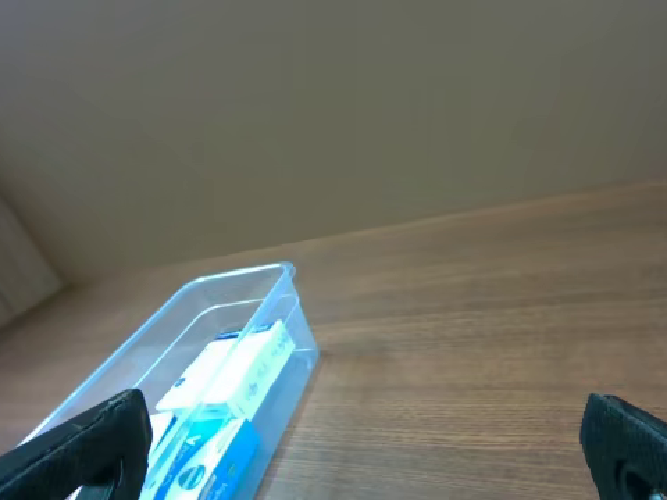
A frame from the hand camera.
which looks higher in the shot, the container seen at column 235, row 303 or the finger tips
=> the container seen at column 235, row 303
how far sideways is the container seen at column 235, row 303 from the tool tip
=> left 14.4 centimetres
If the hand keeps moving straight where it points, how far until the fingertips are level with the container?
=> 31.3 centimetres
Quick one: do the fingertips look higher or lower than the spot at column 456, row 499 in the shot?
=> higher
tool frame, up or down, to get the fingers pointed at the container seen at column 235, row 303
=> down
